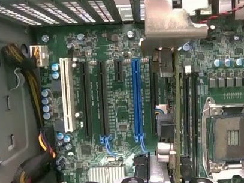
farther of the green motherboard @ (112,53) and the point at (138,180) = the green motherboard @ (112,53)
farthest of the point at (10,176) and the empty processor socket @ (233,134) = the empty processor socket @ (233,134)
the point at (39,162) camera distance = 23.8 cm
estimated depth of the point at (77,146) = 29.6 cm
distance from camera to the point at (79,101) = 29.0 cm
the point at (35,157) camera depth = 24.0 cm
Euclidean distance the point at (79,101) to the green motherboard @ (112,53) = 7.0 cm
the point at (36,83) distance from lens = 27.8 cm
